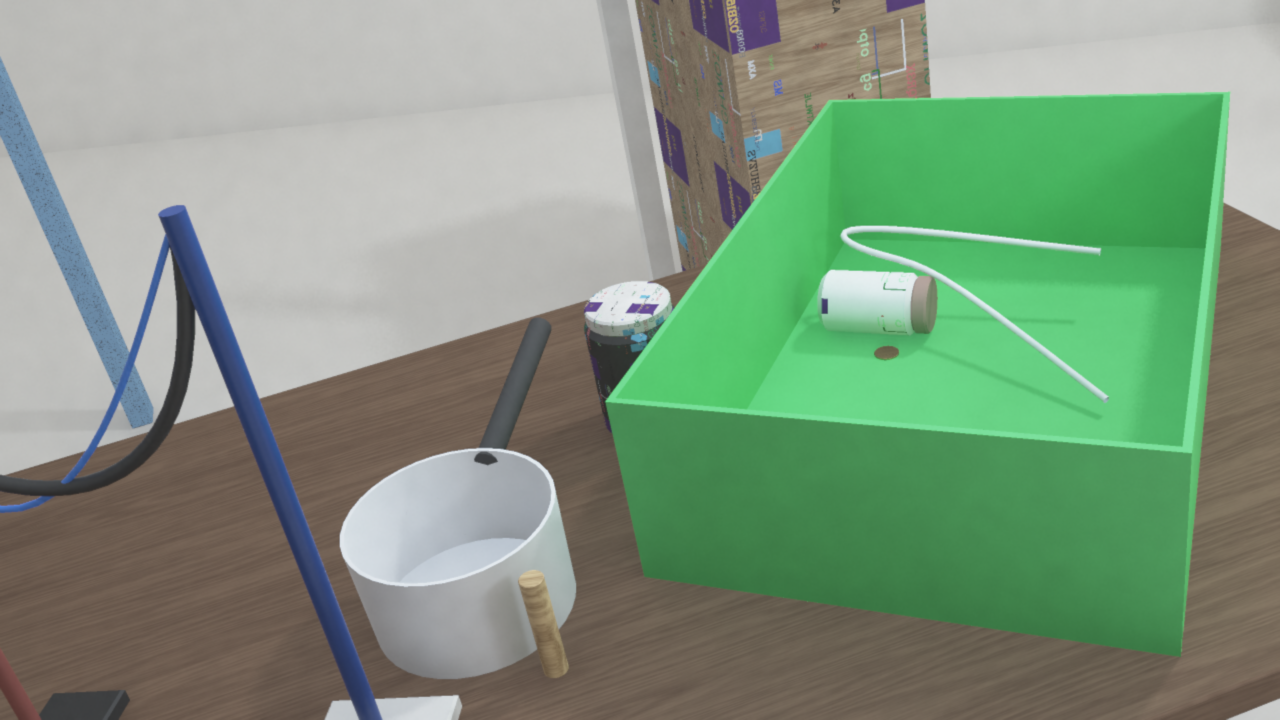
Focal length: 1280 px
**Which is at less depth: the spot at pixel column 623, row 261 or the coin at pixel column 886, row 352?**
coin at pixel column 886, row 352

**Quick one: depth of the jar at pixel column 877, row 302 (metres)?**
1.25

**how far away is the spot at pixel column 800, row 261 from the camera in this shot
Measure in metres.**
1.33

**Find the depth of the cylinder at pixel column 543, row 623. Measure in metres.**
0.93

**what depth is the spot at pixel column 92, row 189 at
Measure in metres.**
4.40

